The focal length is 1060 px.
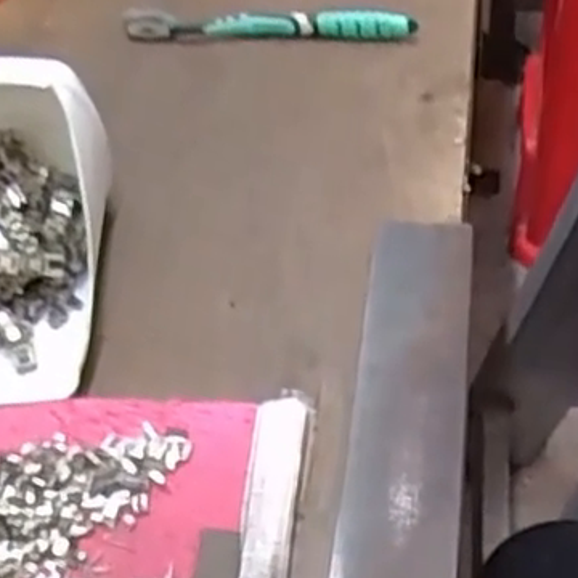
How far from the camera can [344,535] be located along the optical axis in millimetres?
417

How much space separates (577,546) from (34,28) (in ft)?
1.66

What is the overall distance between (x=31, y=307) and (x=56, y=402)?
0.194 ft

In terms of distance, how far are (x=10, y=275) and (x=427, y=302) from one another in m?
0.20

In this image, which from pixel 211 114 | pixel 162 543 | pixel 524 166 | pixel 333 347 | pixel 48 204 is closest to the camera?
pixel 162 543

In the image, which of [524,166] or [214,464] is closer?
[214,464]

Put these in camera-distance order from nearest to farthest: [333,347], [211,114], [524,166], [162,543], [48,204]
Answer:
[162,543] → [333,347] → [48,204] → [211,114] → [524,166]

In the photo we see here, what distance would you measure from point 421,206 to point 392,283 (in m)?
0.06

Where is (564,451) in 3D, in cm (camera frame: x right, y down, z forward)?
(33.3, 19.7, 126.9)

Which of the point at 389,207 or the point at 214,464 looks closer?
the point at 214,464

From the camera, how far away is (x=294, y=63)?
0.67 m

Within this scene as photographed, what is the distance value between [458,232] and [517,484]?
0.78 metres

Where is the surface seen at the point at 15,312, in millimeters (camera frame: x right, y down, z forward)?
(-133, 11, 513)

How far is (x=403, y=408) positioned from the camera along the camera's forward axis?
1.513 feet

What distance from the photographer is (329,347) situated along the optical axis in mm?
492

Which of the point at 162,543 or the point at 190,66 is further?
the point at 190,66

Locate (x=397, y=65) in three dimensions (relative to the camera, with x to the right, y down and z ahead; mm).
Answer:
(66, -135, 648)

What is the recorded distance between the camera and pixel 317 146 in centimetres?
60.6

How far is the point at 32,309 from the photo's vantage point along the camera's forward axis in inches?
20.26

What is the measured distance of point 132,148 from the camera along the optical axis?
2.032 ft

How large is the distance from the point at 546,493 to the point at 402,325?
0.81 meters

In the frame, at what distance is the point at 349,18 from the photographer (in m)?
0.66

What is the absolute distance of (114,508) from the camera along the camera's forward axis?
1.418 feet
